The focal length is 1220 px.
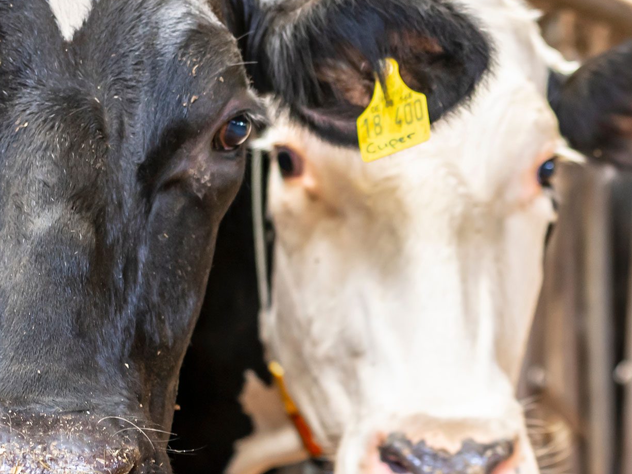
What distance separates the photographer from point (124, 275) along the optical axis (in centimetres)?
135

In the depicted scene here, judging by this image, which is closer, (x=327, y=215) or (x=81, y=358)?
(x=81, y=358)

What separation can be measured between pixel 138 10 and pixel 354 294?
2.16 feet

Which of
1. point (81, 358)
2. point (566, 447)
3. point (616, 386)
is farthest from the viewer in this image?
point (616, 386)

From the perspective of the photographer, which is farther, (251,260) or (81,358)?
(251,260)

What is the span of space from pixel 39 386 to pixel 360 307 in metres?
0.75

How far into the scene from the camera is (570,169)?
135 inches

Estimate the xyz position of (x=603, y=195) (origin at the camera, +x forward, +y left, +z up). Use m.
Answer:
(3.59, -0.86, 0.12)

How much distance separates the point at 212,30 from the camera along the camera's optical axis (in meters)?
1.45

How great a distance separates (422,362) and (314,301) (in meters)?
0.24

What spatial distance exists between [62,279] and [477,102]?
0.91 m

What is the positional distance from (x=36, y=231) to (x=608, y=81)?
1263mm

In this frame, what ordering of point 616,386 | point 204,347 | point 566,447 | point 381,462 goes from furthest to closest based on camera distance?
point 616,386 → point 566,447 → point 204,347 → point 381,462

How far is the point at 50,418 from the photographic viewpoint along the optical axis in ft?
3.92

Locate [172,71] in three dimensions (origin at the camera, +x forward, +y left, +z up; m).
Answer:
(1.39, 0.16, 0.19)

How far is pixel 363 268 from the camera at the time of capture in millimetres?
1902

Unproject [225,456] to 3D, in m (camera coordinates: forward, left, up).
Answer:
(2.15, 0.16, -0.39)

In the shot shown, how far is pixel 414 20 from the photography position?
1.55m

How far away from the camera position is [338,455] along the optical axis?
6.07 feet

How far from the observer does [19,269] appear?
1.27 meters

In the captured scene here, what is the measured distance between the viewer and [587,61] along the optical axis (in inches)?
88.3

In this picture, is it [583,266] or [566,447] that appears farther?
[583,266]

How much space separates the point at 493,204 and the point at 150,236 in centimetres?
73
